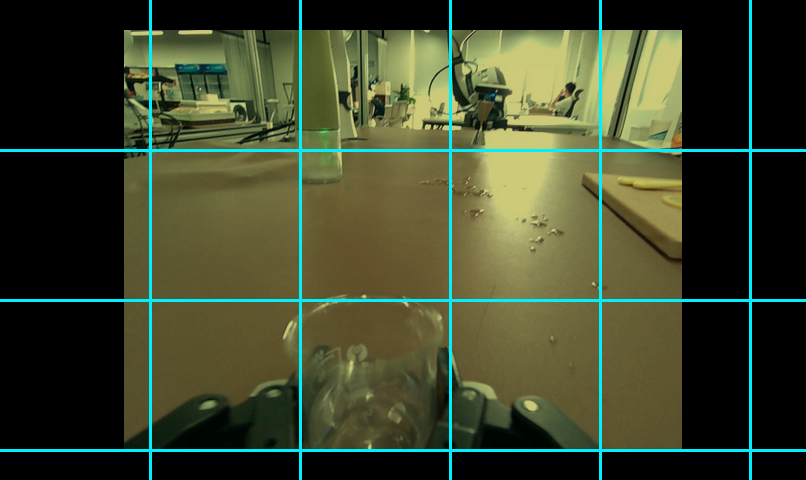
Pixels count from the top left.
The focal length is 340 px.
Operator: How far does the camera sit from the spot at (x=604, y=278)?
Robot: Roughly 271 millimeters from the viewpoint.
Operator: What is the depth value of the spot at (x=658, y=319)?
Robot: Depth: 221 millimeters.
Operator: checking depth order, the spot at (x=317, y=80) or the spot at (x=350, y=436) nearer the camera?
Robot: The spot at (x=350, y=436), I think.
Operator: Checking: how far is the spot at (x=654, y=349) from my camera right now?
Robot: Roughly 194 millimeters.
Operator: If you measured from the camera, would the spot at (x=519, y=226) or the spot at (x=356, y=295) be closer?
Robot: The closer one is the spot at (x=356, y=295).
